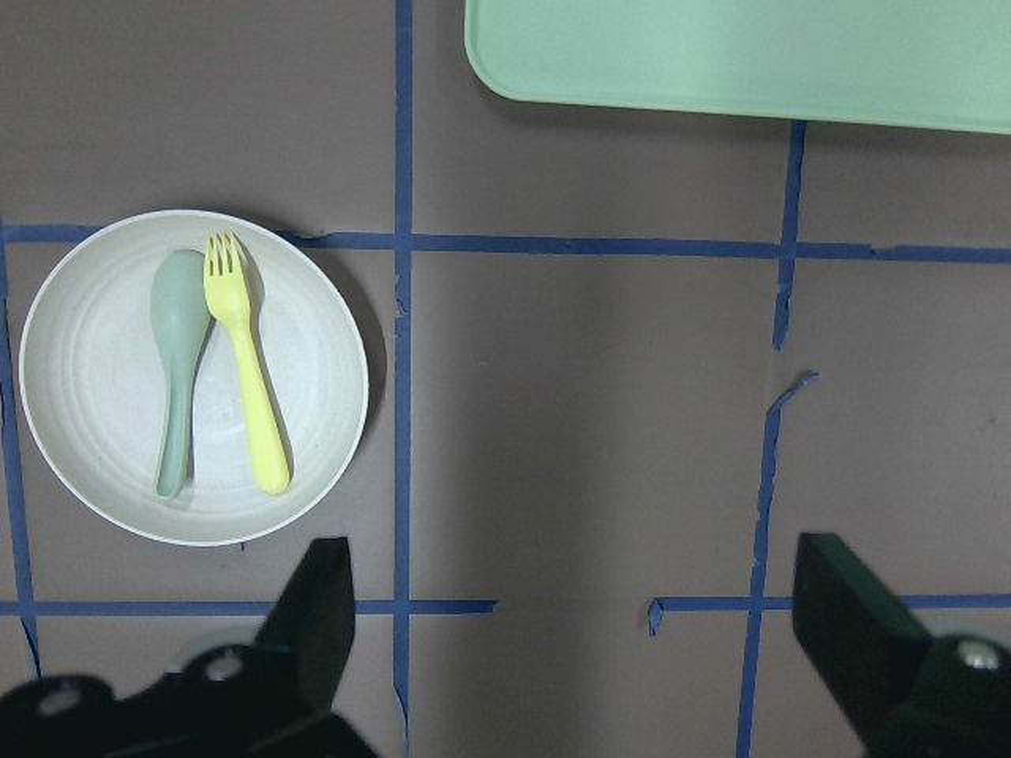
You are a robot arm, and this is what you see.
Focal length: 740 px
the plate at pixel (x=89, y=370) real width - 197 mm.
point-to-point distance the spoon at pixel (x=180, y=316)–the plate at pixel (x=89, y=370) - 71 mm.
